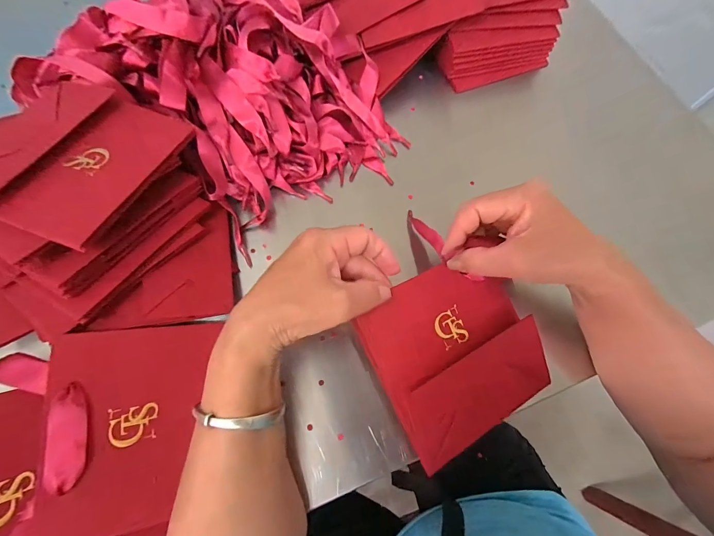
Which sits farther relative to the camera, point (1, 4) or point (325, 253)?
point (1, 4)

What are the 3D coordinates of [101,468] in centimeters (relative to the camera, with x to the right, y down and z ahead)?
(-17.6, 13.8, 22.3)

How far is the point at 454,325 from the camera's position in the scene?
0.881ft

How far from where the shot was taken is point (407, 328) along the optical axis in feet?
0.847

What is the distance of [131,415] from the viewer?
0.781 feet

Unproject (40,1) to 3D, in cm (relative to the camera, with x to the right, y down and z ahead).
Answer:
(-87.6, -73.8, 89.4)

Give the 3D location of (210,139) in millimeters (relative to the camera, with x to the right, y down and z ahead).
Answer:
(-140, -122, 308)

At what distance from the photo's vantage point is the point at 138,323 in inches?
10.18

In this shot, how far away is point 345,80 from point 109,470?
0.418 meters

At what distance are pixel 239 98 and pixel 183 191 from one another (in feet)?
0.340

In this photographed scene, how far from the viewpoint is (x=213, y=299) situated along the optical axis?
29.7cm

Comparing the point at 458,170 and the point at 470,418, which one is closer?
the point at 470,418

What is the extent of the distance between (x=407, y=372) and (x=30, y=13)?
4.494 feet

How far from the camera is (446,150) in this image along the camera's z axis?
1.784 feet

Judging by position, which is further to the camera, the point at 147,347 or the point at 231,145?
the point at 231,145

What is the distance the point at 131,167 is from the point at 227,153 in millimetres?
79

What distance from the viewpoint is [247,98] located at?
1.006ft

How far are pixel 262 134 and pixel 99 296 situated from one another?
19.5 cm

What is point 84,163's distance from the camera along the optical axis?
0.844 feet

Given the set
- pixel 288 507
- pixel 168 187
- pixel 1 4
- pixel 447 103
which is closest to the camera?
pixel 288 507

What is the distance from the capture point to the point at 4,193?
23.6cm

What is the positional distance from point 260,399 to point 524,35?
51.1 cm

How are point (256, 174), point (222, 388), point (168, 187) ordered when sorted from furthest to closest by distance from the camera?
point (256, 174), point (168, 187), point (222, 388)
